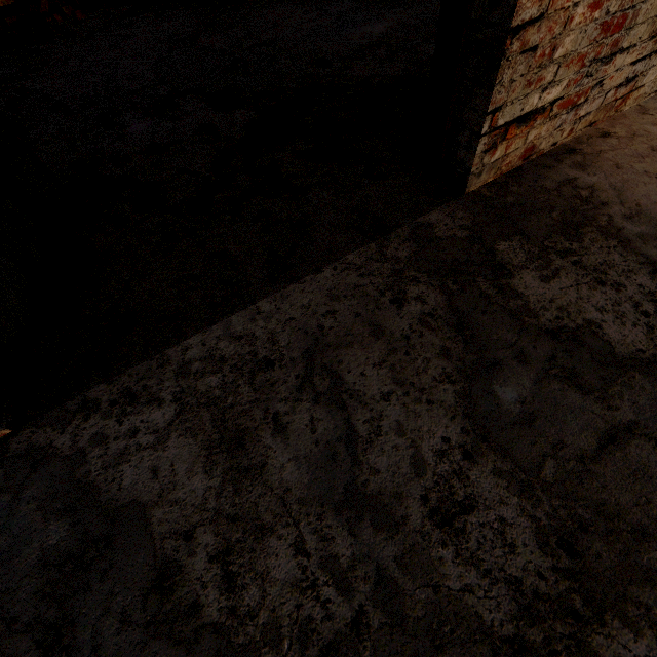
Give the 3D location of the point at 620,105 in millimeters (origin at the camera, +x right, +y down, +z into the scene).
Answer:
(1822, -1393, 2049)

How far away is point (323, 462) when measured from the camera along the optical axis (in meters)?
1.14

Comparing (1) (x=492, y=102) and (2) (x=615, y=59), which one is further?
(2) (x=615, y=59)

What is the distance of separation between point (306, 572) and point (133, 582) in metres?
0.54

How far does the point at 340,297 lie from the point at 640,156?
1924mm

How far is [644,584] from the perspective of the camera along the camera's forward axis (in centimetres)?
89

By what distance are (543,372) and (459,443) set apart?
0.44 m

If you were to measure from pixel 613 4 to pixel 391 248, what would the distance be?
139 centimetres

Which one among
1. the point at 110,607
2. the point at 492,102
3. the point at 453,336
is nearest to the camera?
the point at 110,607

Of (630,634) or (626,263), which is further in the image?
(626,263)

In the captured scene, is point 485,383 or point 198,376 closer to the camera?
point 485,383

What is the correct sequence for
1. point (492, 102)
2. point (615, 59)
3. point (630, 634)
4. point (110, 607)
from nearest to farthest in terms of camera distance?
point (630, 634), point (110, 607), point (492, 102), point (615, 59)

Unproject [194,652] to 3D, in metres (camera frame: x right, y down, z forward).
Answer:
(-0.37, 0.90, 0.91)

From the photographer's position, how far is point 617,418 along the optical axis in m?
1.12

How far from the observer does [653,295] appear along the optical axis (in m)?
1.37

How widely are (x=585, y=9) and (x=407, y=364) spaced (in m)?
1.66

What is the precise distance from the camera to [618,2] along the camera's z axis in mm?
1439

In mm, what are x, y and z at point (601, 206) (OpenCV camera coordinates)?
(1390, -620, 1675)

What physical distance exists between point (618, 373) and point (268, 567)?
1384 mm

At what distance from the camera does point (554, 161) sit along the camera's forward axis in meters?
1.91

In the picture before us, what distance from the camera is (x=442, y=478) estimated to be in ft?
3.53

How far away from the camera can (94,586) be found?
101cm

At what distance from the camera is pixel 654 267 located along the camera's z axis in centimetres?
144
